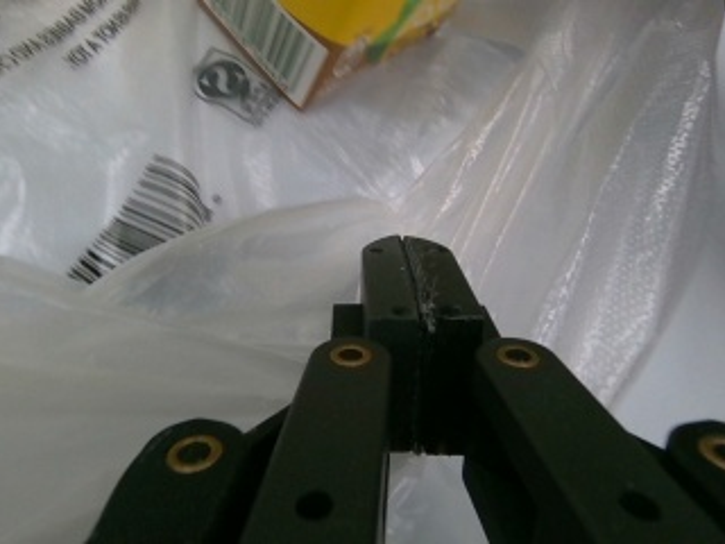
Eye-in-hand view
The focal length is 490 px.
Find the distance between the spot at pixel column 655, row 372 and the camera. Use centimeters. I'd say 14.5 centimeters.
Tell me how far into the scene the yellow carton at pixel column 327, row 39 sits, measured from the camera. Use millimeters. 106 millimeters from the camera.
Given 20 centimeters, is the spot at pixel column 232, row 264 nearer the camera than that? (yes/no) yes
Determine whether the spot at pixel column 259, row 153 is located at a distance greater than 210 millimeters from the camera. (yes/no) no
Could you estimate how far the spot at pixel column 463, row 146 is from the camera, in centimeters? The depth is 13.9 centimeters.
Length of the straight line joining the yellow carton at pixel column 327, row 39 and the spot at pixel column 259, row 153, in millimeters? Roughly 30 millimeters in a straight line.
